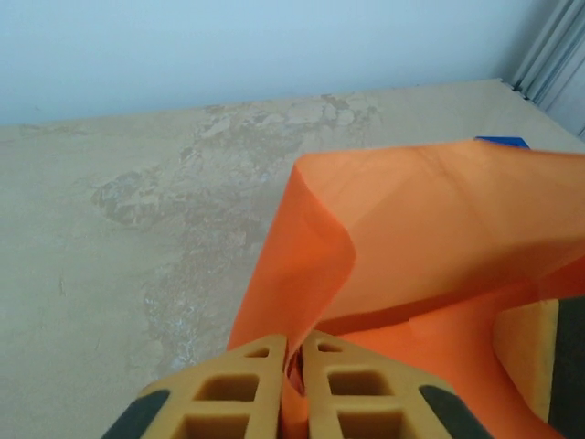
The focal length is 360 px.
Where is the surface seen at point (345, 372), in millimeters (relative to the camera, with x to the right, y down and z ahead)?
(11, 31, 71)

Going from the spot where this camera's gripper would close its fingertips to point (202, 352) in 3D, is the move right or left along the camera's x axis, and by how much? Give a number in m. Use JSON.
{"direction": "left", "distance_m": 0.066}

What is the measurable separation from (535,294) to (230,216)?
0.881 feet

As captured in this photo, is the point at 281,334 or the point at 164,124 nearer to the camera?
the point at 281,334

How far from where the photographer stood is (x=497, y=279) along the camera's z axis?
5.72 inches

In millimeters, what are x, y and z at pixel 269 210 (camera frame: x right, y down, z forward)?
(-20, -7, 370)

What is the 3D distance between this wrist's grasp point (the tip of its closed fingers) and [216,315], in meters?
0.209

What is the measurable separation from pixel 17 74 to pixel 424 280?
0.522 m

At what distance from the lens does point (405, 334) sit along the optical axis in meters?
0.139

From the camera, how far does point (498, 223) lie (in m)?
0.125

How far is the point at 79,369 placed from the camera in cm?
25.2

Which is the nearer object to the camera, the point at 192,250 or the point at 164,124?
the point at 192,250

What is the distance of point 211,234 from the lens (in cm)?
34.2

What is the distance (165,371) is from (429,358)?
0.648 feet

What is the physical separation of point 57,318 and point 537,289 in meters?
0.315

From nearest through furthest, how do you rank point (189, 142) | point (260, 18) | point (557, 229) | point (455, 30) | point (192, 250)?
point (557, 229), point (192, 250), point (189, 142), point (260, 18), point (455, 30)

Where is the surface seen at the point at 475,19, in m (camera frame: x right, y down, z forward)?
(0.318, -0.336, 0.600)

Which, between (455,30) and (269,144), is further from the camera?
(455,30)

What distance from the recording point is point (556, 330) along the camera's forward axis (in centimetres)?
10.4

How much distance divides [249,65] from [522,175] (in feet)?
1.553

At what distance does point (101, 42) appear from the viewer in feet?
1.421

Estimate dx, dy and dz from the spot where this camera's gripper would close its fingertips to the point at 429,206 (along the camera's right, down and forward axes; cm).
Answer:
(4.5, -3.8, 2.2)

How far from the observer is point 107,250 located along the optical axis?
1.047 ft

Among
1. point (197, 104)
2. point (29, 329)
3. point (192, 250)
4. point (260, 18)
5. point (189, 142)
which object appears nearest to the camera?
point (29, 329)

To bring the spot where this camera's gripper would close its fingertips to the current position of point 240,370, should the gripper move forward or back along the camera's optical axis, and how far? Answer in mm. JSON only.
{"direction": "back", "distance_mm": 23}

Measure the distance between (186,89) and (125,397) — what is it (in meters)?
0.411

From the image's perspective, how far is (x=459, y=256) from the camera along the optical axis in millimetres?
131
